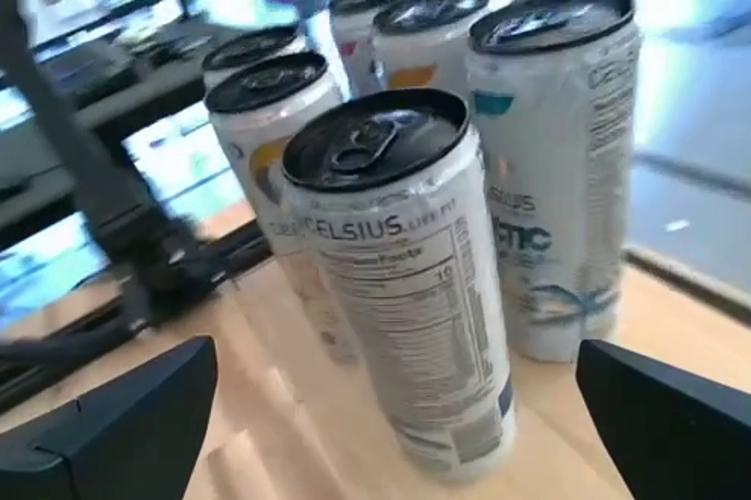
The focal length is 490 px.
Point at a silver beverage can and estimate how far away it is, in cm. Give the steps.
Position in the image: (251, 47)
Edge pixels: (203, 70), (300, 31)
Apparent span = √((300 - 203)² + (70 - 31)²) = 105 px
Real span ≈ 5.1 cm
Depth = focal length × real span / apparent span = 490 × 5.1 / 105 = 23.8 cm
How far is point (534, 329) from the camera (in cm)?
23.1
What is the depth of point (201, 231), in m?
0.73
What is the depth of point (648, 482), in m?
0.09
